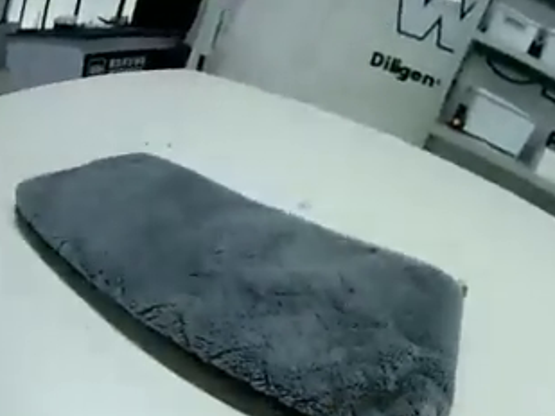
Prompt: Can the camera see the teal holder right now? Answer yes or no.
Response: no

